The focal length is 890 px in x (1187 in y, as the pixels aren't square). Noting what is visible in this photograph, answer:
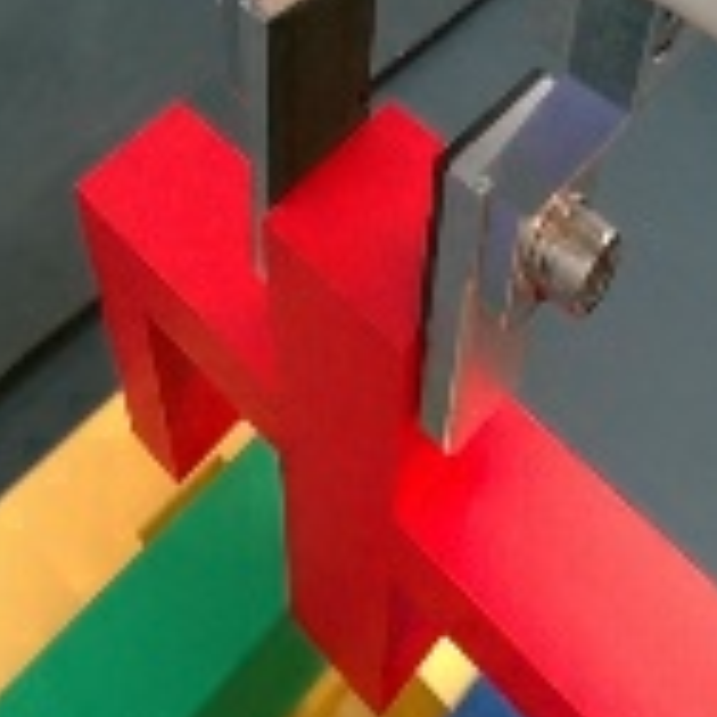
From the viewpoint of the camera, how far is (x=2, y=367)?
0.342 meters

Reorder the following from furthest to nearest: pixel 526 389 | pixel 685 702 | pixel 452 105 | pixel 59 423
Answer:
pixel 452 105, pixel 526 389, pixel 59 423, pixel 685 702

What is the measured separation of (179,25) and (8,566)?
212mm

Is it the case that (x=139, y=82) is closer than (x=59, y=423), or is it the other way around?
(x=59, y=423)

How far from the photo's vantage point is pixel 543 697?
0.472ft

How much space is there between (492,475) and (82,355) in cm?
24.5

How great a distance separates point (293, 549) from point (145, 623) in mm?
42

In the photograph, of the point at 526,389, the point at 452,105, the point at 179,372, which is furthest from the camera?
the point at 452,105

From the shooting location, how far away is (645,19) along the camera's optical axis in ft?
0.316

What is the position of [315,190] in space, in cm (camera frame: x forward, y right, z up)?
(14.6, -0.7, 2.0)

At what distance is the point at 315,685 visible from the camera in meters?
0.241

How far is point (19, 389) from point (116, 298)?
163 millimetres

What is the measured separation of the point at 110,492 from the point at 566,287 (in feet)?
0.612

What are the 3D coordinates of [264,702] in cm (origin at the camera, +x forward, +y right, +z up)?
(22.1, -2.4, -6.6)

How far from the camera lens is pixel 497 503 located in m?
0.156

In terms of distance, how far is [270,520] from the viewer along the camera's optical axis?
0.742 feet

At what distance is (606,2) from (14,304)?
0.970 feet

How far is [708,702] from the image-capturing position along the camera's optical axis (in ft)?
0.452

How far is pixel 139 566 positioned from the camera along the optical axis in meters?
0.215

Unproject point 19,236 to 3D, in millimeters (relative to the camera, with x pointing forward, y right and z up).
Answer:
(349, -133, 36)

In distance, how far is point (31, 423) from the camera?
0.342m

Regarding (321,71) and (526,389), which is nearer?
(321,71)
